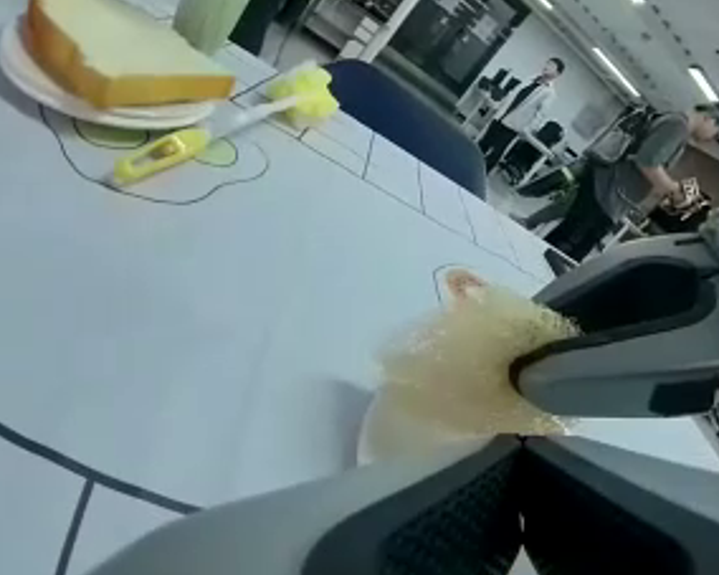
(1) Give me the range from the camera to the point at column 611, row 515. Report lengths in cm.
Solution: 5.9cm
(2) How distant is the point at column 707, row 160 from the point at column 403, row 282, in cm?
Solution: 515.5cm
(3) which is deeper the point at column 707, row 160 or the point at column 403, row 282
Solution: The point at column 707, row 160
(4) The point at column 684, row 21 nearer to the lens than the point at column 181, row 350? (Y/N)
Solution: N
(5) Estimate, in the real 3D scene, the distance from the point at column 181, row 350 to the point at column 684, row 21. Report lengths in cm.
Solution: 473.9cm
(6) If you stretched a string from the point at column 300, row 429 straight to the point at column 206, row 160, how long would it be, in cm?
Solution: 18.2cm
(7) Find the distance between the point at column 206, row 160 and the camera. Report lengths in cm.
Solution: 25.4cm
